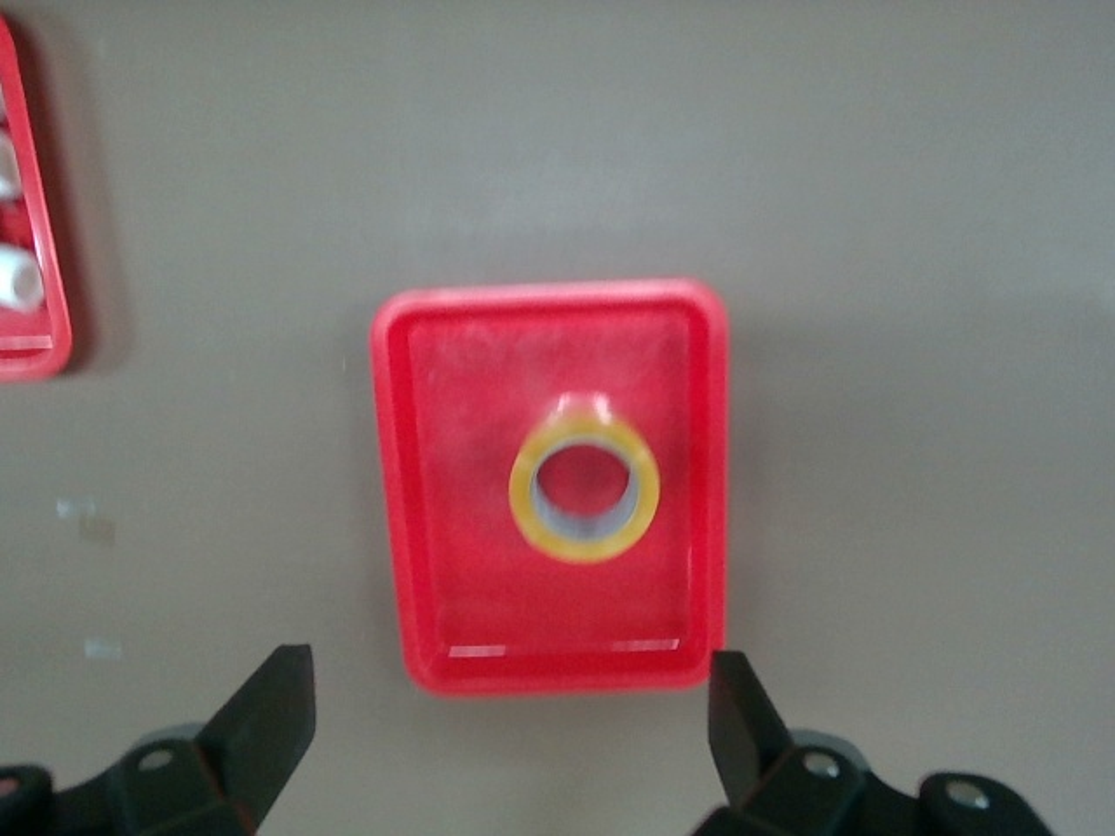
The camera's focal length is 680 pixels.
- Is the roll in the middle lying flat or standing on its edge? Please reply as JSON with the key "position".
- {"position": "lying flat"}
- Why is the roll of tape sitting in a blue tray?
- The tray holding the roll of tape is actually red, not blue.
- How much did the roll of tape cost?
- Can't tell from the photo.
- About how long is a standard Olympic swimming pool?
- An Olympic swimming pool is 50 metres long.
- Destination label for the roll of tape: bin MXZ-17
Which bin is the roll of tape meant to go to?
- Bin MXZ-17.
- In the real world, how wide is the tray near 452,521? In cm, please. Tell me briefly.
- About 26.4 cm, judging by the image.
